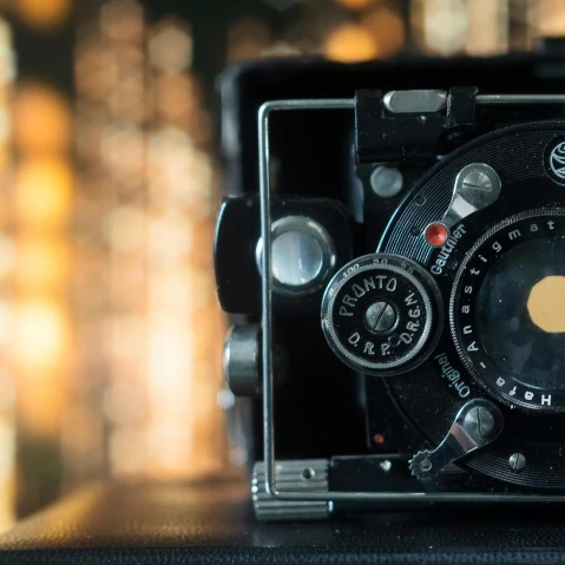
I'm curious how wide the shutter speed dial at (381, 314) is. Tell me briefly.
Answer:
Close to 1.8 centimeters.
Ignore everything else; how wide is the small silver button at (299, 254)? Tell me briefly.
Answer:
Probably around 1.2 centimeters.
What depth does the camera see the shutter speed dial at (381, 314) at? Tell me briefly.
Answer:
Close to 25.0 centimeters.
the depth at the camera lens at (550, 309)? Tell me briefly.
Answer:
25.3 centimeters.
